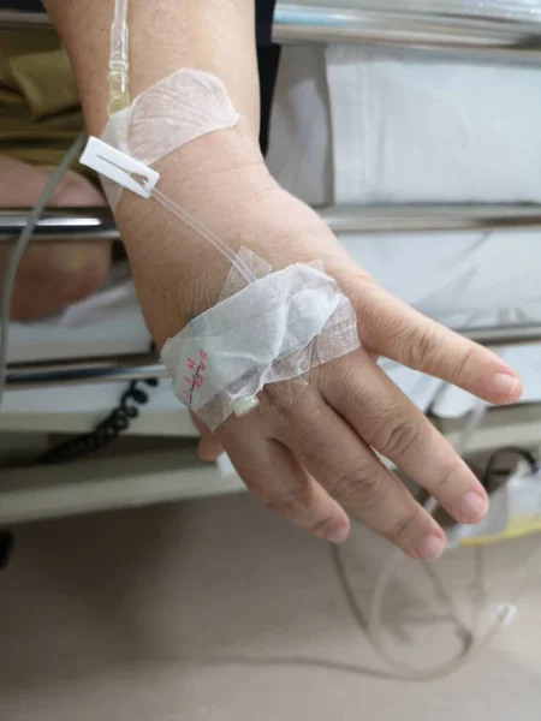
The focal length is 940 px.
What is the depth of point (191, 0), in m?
0.418
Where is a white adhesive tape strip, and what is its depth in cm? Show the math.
Location: (259, 341)
Edges: (174, 387), (343, 296)
Size in the image = sqrt((343 - 174)^2 + (387 - 296)^2) = 192 px
True size: about 8.0 cm
Depth = focal length * true size / size in the image = 940 * 8.0 / 192 = 39.2 cm
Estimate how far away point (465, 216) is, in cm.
53.5
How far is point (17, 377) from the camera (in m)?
0.509
